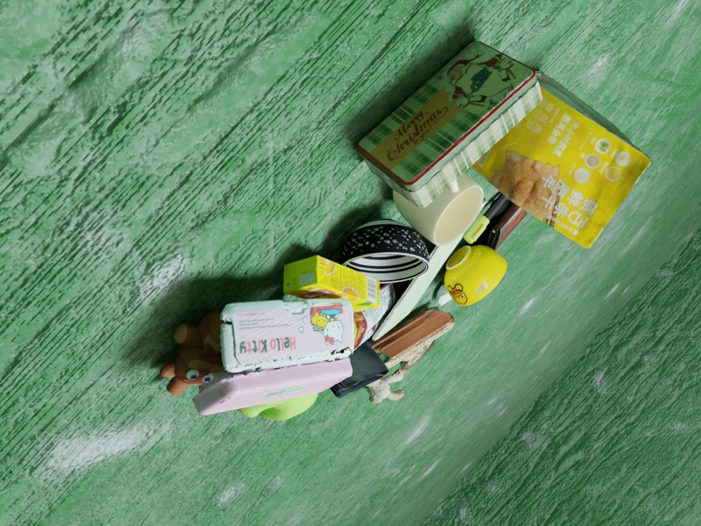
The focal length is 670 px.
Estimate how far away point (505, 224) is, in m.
1.218
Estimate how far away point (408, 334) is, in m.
1.187
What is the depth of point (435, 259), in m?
1.095
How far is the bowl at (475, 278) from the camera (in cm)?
118.7
